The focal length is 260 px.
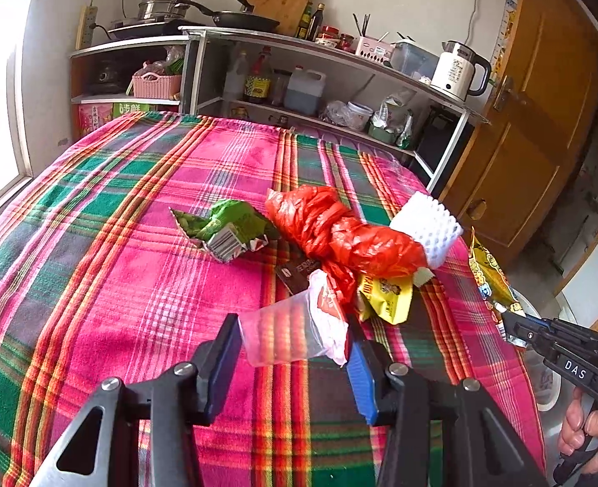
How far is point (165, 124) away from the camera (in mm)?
358

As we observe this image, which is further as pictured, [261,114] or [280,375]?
[261,114]

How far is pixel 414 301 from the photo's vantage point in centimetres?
20.4

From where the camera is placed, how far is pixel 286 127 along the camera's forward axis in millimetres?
1148

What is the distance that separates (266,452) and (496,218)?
4.802 feet

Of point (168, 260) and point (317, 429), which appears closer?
point (317, 429)

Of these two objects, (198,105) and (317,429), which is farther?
(198,105)

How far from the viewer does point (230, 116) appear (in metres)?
1.166

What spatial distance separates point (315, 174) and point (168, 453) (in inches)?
12.93

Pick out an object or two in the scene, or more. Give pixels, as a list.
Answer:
- clear plastic cup (285, 333)

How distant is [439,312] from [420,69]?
1085 mm

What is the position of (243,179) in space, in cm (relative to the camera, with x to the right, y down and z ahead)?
(-6.1, -7.2, 27.6)

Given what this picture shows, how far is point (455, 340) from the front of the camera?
0.591 feet

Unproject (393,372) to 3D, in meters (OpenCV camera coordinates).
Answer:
(0.030, 0.041, 0.071)

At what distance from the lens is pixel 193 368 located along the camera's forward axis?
7.1 centimetres

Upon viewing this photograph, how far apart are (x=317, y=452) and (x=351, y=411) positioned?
0.032 meters

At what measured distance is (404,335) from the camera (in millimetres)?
173

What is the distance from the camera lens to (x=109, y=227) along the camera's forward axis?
0.564 feet
